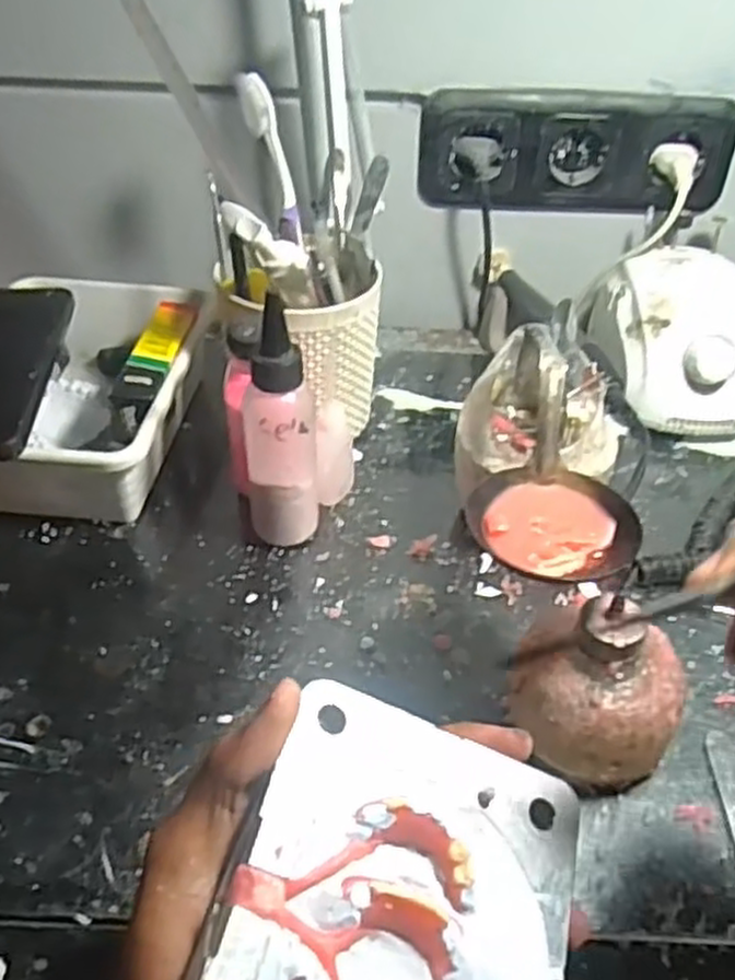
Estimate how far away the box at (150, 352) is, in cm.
51.5
